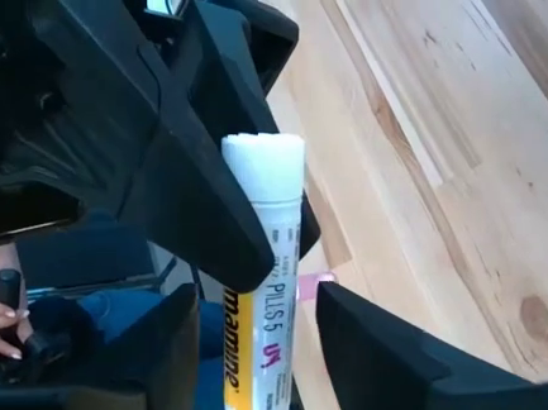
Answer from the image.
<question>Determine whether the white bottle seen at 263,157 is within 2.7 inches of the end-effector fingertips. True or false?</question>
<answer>True</answer>
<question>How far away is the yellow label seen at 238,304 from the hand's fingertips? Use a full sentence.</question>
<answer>Right now, the yellow label seen at 238,304 is 0.5 inches from the gripper tips.</answer>
